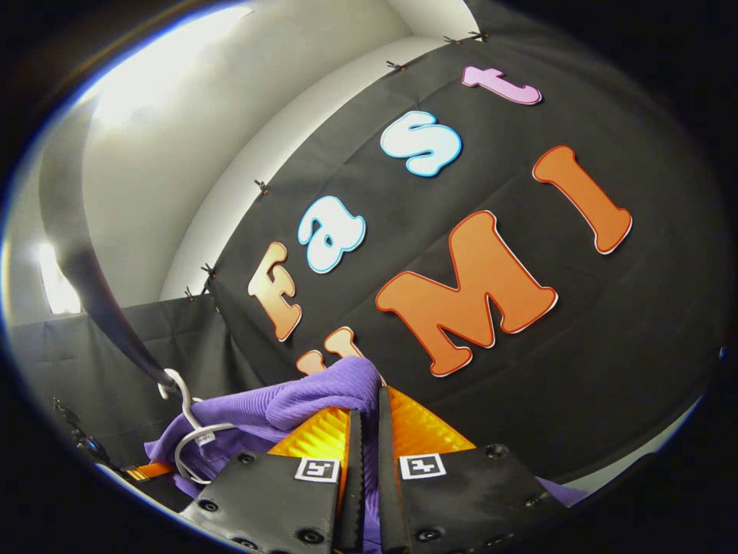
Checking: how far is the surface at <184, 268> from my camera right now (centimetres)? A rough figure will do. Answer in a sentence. In this image, the depth of the surface at <184, 268> is roughly 105 cm.
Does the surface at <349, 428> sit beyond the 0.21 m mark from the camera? No.
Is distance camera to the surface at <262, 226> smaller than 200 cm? Yes.
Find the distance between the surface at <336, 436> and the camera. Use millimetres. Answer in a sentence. The surface at <336, 436> sits 86 mm from the camera.
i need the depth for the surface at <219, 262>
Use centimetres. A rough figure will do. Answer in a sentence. The range from the camera to the surface at <219, 262> is 96 cm.
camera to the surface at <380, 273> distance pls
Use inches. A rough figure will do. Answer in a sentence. The surface at <380, 273> lies at roughly 27 in from the camera.
